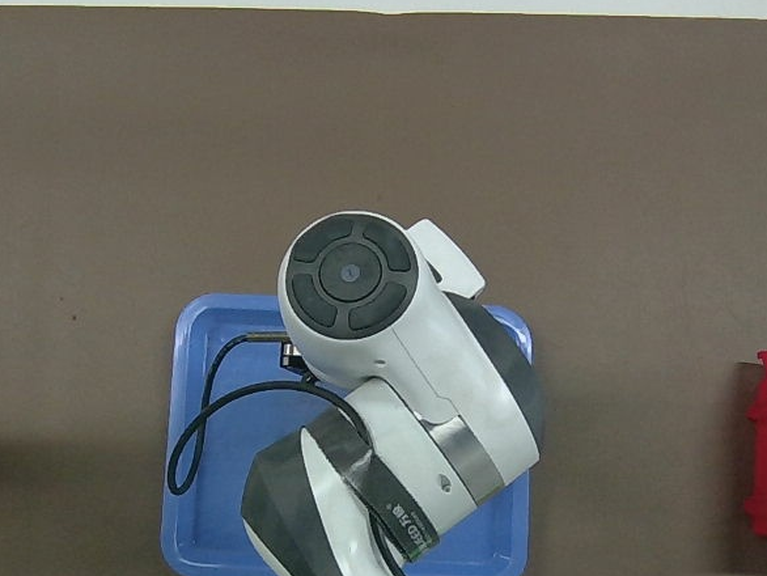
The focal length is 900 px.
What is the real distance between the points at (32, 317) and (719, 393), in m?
0.664
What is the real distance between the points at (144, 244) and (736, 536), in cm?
63.1
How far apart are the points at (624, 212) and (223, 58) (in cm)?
42.6
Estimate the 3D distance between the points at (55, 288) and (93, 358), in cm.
7.8
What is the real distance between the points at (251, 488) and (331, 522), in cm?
5.1
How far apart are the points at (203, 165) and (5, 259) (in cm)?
21.3
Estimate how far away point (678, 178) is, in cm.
88.3
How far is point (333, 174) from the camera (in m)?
0.887
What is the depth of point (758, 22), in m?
0.898
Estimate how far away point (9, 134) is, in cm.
88.6
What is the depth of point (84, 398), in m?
0.854
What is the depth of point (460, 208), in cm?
88.0
